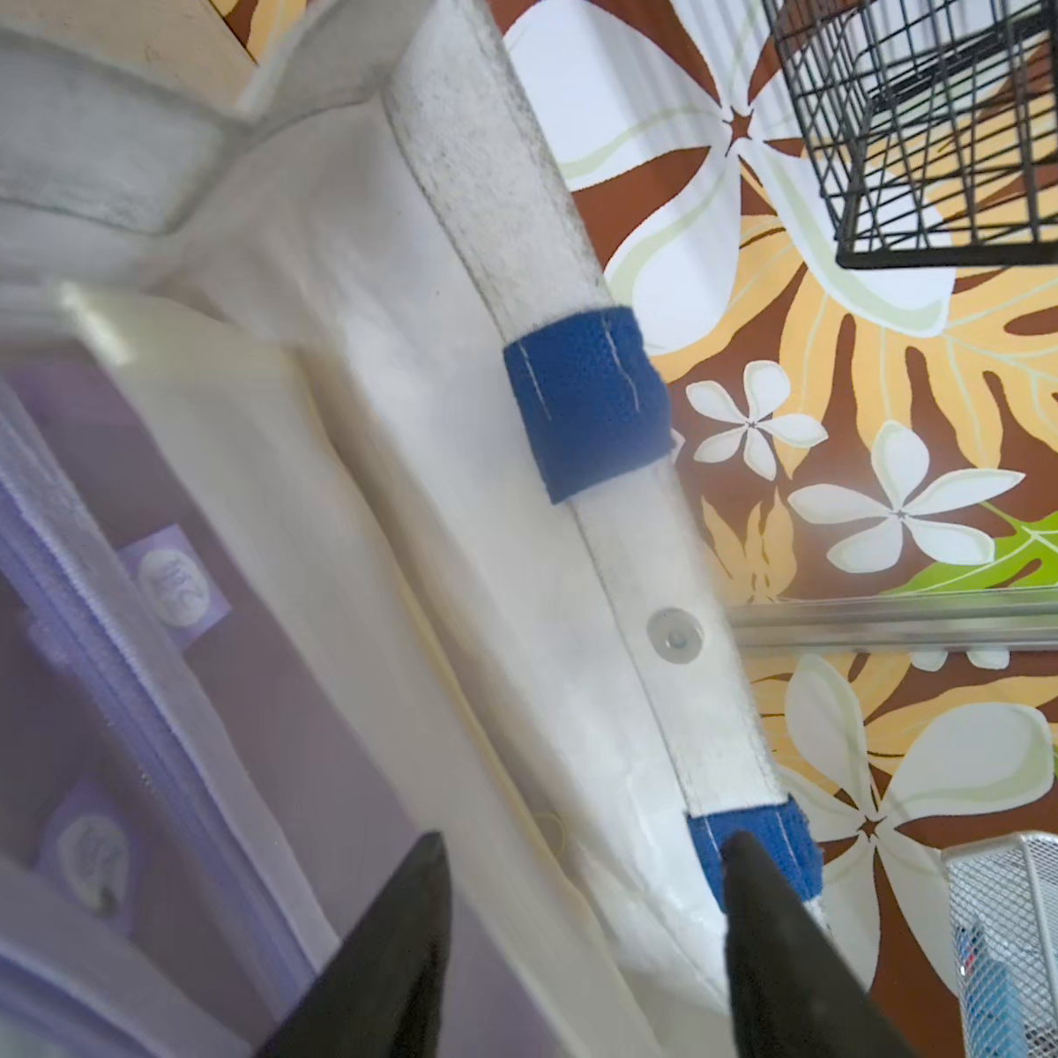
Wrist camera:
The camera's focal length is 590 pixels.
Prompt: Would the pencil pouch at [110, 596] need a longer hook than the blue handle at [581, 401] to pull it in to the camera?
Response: no

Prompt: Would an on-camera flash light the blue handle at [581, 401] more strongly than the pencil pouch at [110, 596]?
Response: no

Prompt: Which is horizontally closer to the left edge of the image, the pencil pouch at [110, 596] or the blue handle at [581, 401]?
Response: the pencil pouch

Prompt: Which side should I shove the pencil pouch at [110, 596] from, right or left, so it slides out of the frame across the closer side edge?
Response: right

